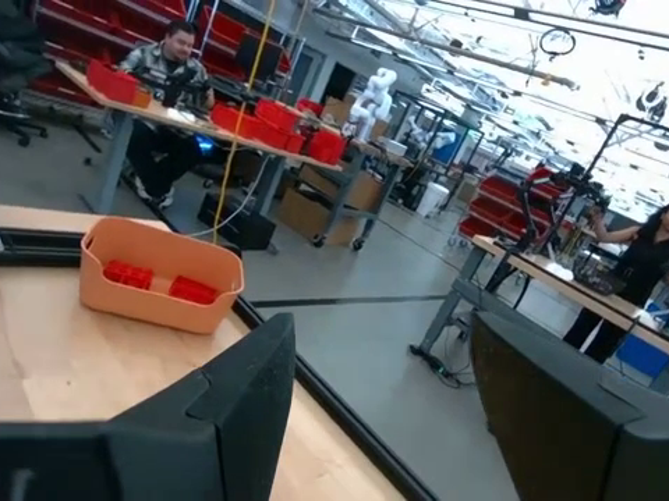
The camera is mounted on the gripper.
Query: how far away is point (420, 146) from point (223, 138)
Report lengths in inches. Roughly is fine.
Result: 114 in.
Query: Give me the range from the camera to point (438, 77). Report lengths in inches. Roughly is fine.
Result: 193 in.
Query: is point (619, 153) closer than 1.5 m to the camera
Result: No.
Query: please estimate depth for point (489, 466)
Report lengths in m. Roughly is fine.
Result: 2.02 m.
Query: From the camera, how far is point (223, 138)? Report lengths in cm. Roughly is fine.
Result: 256 cm.
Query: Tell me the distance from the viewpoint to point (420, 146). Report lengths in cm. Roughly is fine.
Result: 493 cm.
